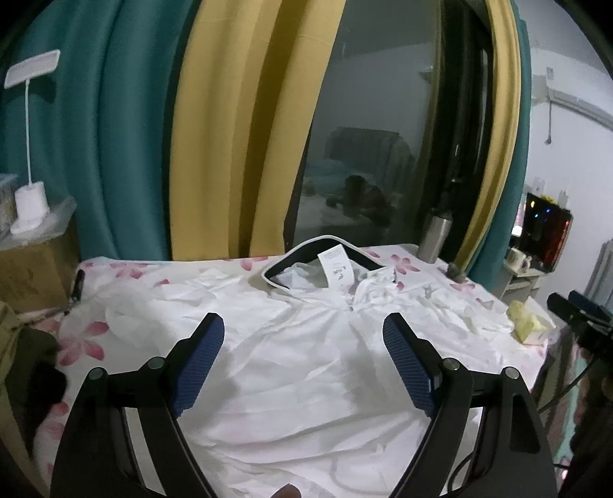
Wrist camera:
> How far away does the surface at [397, 143] sit from the point where this was shot? In m, please.
0.961
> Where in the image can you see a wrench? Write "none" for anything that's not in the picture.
none
> How far off is the white shirt at [307, 364] from whoever took this picture? In m, please. Write "none" for anything that's not in the picture.
0.293
